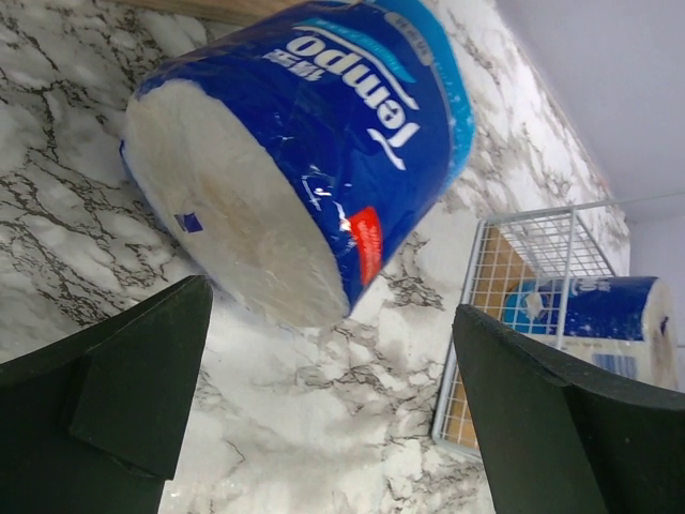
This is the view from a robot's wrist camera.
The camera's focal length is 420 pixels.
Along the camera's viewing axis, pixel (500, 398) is 103 mm out.
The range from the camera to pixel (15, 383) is 68 mm.
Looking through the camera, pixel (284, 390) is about 228 mm away.
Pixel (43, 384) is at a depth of 71 mm.
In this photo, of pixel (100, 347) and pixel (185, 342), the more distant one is pixel (185, 342).
